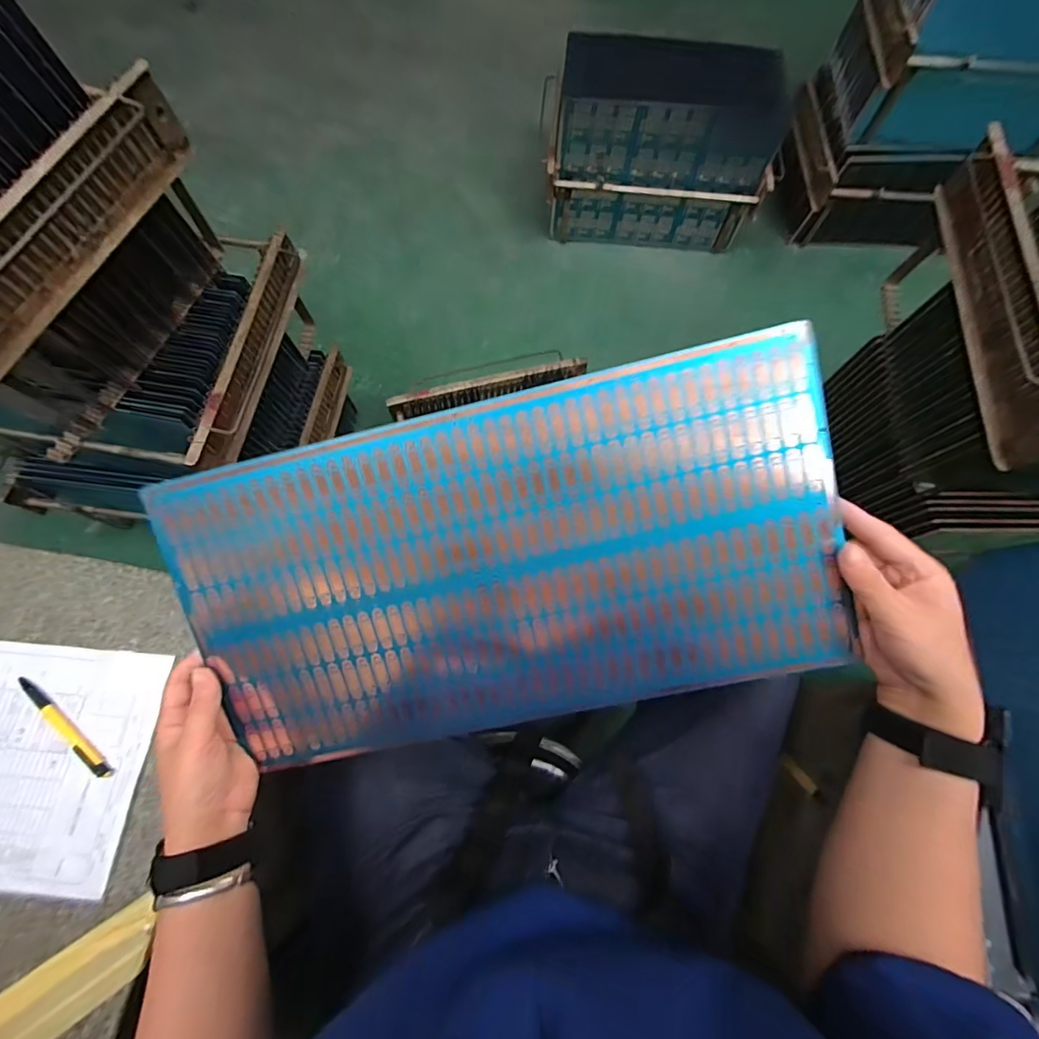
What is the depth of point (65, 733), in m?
0.452
